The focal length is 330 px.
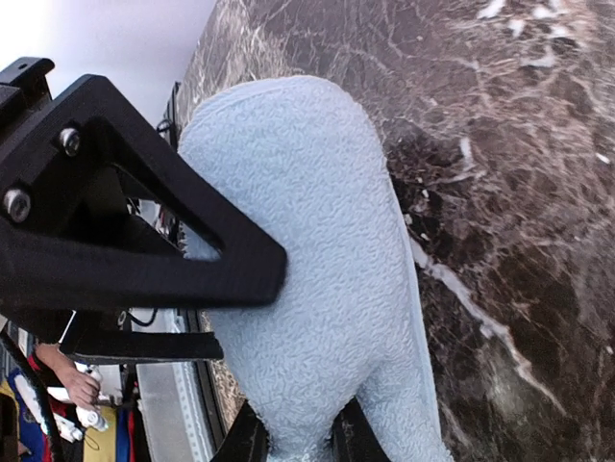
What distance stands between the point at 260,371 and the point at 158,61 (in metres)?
0.586

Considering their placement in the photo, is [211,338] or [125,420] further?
[125,420]

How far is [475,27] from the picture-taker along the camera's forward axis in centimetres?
9.2

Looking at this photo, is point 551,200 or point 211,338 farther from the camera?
point 211,338

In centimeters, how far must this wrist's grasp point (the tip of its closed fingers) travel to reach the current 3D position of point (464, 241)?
7.2

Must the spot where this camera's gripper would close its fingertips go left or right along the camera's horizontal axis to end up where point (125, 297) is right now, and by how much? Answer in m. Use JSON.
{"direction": "left", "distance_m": 0.035}

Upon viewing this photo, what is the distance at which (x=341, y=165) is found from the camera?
0.084 m

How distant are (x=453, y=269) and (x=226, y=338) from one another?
74 mm

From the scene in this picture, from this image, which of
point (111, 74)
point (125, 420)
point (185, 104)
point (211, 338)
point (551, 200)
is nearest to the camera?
point (551, 200)

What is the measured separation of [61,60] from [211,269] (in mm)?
613

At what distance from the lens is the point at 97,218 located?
11.1 cm

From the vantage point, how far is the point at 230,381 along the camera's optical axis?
23.3 cm

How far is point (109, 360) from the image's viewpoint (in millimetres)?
99

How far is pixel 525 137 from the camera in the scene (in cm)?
8.1

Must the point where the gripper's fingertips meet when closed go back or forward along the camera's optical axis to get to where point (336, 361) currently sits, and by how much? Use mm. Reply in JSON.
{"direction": "back", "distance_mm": 23}

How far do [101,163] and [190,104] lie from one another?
0.366m

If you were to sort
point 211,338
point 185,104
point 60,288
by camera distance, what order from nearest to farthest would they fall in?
point 60,288 → point 211,338 → point 185,104

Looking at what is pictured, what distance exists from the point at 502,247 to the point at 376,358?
0.168 ft

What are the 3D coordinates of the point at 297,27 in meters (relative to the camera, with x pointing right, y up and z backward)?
(-0.001, 0.138, -0.194)

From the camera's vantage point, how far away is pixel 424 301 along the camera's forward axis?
10.8 centimetres

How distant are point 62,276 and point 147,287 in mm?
18

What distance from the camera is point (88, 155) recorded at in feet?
0.245

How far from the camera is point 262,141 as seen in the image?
0.083 metres

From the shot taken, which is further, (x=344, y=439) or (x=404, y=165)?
(x=404, y=165)

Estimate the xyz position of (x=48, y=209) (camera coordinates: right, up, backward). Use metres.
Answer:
(-0.060, 0.005, -0.064)

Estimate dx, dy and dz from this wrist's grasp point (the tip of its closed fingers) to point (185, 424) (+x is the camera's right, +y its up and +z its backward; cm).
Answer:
(-13.0, -16.9, -22.5)

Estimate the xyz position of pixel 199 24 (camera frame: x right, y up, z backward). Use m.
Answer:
(-0.165, 0.343, -0.456)
